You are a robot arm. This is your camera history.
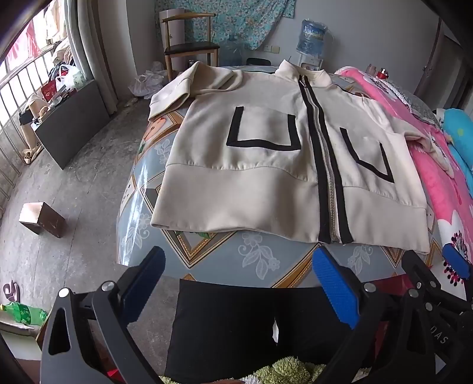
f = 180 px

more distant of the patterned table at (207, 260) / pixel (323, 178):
pixel (323, 178)
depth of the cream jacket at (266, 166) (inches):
8.9
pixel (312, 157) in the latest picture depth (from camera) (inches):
10.1
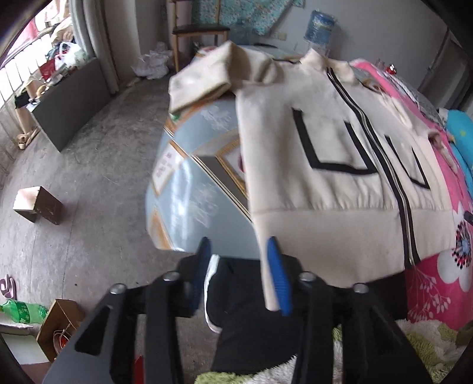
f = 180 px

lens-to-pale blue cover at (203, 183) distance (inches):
7.5
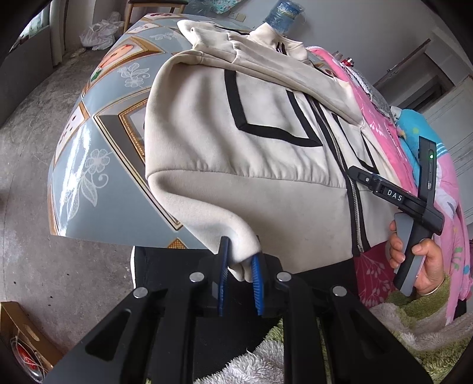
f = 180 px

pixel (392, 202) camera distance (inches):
6.3
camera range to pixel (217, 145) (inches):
5.6
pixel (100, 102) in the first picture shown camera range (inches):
36.5
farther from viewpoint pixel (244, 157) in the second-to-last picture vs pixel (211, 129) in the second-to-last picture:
pixel (211, 129) in the second-to-last picture
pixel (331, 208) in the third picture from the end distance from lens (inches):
8.2
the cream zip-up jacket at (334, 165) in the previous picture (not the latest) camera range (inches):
8.0
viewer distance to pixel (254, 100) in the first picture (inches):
13.4
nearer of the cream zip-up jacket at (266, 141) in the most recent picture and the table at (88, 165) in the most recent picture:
table
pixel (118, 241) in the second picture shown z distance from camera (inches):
23.4
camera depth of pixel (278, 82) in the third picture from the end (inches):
16.3
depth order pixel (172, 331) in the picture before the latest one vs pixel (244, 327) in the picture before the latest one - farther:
pixel (244, 327) in the picture before the latest one
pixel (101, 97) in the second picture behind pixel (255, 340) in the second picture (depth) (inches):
28.5
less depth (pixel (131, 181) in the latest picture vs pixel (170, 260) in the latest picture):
pixel (131, 181) in the latest picture
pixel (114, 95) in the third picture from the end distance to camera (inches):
44.6
